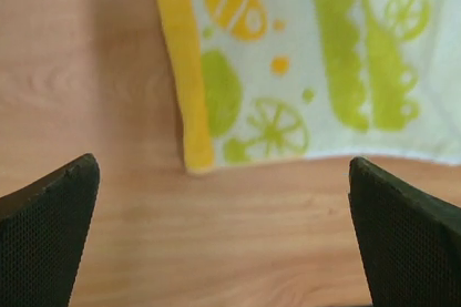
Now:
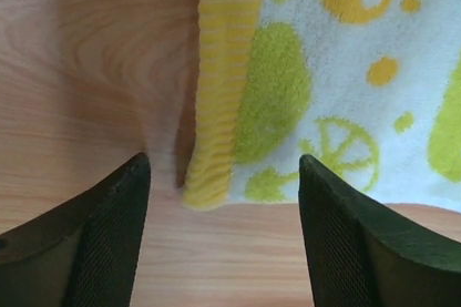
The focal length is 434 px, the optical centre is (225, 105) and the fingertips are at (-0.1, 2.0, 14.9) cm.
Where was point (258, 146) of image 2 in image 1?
[222, 125]
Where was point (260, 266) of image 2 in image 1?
[259, 224]
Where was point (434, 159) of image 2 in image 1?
[342, 118]
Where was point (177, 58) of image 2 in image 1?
[166, 77]
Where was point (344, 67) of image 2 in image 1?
[255, 67]
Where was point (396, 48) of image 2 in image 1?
[281, 51]
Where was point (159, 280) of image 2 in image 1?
[187, 244]
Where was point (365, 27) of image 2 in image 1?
[258, 42]
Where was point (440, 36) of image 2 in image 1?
[303, 39]
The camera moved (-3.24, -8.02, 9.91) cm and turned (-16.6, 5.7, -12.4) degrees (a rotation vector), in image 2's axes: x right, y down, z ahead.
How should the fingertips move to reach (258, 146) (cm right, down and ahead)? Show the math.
Match in image 1: (222, 125)
Lens distortion: small
Without the rotation = (222, 125) rotated by (16.6, -5.7, 12.4) degrees = (188, -8)
Parallax in y = -8 - 146 = -154 px
Pixels from centre = -8 - 105 = -113 px
Depth = (focal length * move down - pixels from centre * move ahead) / parallax = (434 * (-8.02) - (-113) * 9.91) / (-154) = (-3480.68 - (-1119.83)) / (-154) = -2360.85 / (-154) = 15.3 cm
Right of the camera = (x - centre x) * depth / focal length = (258 - 225) * 15.3 / 434 = 1.2 cm
Down from the camera = (y - centre y) * depth / focal length = (146 - 105) * 15.3 / 434 = 1.4 cm
From the fingertips = (right, down, depth) - fingertips = (1.2, 1.4, 15.3) - (-0.1, 2.0, 14.9) = (1.3, -0.6, 0.4) cm
Between the fingers? maybe
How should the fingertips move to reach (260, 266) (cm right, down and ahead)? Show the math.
Match in image 1: (259, 224)
Lens distortion: small
Without the rotation = (259, 224) rotated by (16.6, -5.7, 12.4) degrees = (203, 96)
Parallax in y = 96 - 266 = -170 px
Pixels from centre = 96 - 105 = -9 px
Depth = (focal length * move down - pixels from centre * move ahead) / parallax = (434 * (-8.02) - (-9) * 9.91) / (-170) = (-3480.68 - (-89.19)) / (-170) = -3391.49 / (-170) = 19.9 cm
Right of the camera = (x - centre x) * depth / focal length = (260 - 225) * 19.9 / 434 = 1.6 cm
Down from the camera = (y - centre y) * depth / focal length = (266 - 105) * 19.9 / 434 = 7.4 cm
From the fingertips = (right, down, depth) - fingertips = (1.6, 7.4, 19.9) - (-0.1, 2.0, 14.9) = (1.7, 5.4, 5.0) cm
Between the fingers? no
